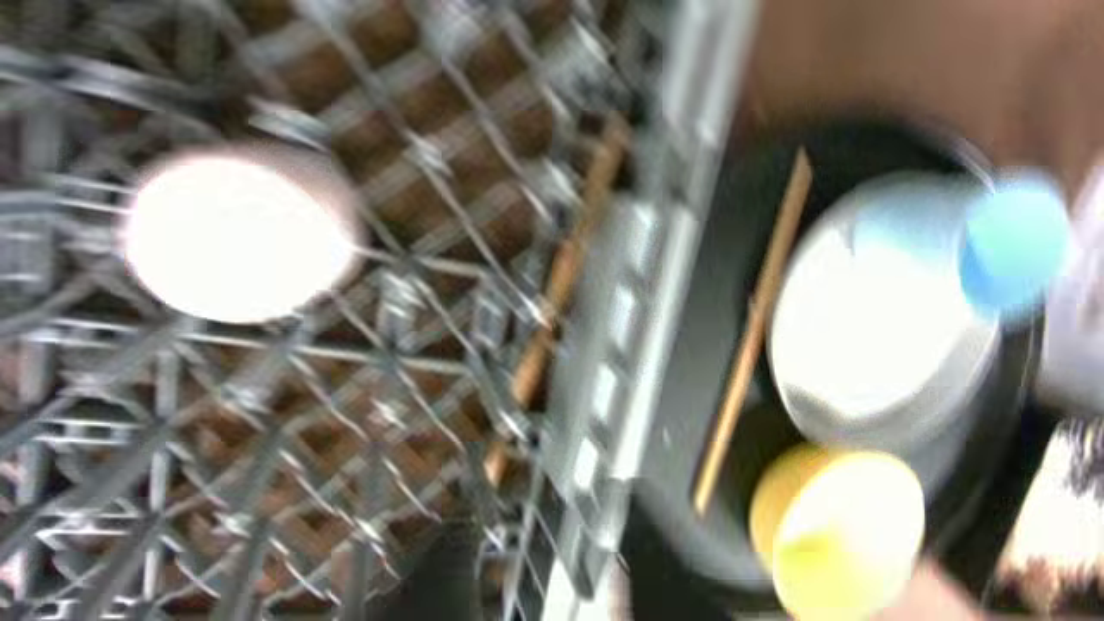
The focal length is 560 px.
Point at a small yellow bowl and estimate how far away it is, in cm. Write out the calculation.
Pixel: (837, 501)
Opposite edges: (751, 533), (922, 533)
Apparent size = 922 - 751 = 171 px
Real size: about 12.0 cm
Distance = focal length * real size / apparent size = 560 * 12.0 / 171 = 39.3 cm
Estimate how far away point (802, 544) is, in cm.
42.1
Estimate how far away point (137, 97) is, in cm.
24.6
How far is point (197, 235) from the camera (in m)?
0.183
